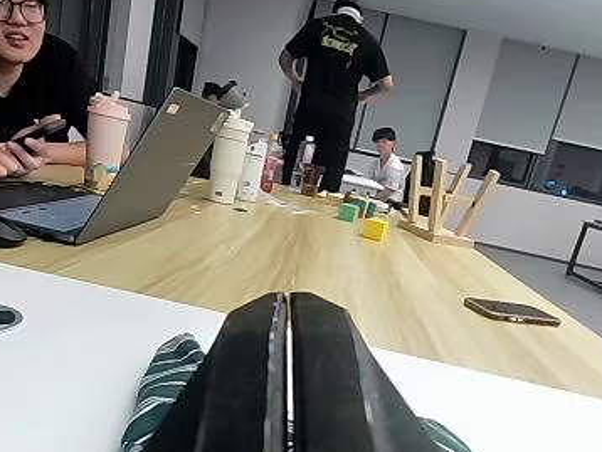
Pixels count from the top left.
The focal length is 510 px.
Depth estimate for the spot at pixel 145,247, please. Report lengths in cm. 74.0 cm
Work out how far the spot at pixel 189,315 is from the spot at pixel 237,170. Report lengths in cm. 93.0 cm
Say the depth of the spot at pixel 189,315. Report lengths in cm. 47.0 cm
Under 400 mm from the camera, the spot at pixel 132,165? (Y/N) N
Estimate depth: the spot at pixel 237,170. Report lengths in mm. 1369 mm
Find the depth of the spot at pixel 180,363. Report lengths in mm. 345 mm
